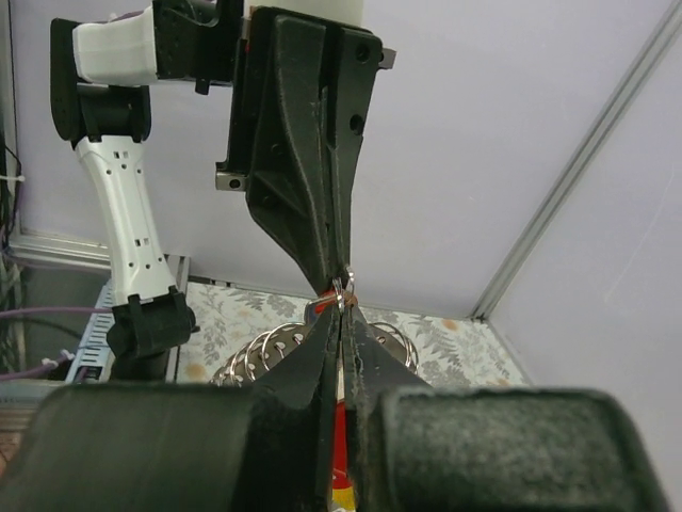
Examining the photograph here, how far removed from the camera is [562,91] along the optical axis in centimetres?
79.6

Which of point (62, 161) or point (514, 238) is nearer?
point (62, 161)

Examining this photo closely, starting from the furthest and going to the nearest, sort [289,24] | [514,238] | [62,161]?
[514,238]
[62,161]
[289,24]

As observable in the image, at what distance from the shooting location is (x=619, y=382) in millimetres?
740

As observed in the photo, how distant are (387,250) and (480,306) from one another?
33.2 cm

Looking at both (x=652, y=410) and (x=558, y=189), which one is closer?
(x=652, y=410)

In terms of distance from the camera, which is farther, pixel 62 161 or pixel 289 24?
pixel 62 161

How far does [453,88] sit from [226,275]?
1.882ft

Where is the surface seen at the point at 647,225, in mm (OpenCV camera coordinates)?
(542, -63, 739)

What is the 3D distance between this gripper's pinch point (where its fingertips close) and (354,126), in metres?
0.103

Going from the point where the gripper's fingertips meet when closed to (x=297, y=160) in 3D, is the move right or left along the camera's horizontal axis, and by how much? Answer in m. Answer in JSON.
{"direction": "left", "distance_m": 0.021}

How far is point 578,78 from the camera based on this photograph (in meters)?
0.787

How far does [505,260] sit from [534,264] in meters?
0.069

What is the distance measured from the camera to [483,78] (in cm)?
74.9

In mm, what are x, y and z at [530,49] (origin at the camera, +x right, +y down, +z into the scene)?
(331, -377, 737)

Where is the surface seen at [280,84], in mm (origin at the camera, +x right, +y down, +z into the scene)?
(-29, -79, 187)

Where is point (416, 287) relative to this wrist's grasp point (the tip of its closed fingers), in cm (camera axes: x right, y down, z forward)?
(17.2, 4.6, 85.6)

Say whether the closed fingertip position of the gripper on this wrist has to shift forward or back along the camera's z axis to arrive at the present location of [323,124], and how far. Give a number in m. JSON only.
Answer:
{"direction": "forward", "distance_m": 0.048}

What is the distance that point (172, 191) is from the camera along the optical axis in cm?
74.7

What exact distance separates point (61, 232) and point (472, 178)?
2.607 ft

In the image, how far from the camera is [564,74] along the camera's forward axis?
0.777 meters

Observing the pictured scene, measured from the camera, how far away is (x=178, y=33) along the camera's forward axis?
0.295 meters

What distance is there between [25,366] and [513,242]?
949mm

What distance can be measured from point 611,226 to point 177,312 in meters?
0.791

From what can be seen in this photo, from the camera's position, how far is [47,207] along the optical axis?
2.344ft

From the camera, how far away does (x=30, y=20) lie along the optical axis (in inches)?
22.32

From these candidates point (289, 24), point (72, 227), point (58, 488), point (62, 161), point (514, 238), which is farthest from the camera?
point (514, 238)
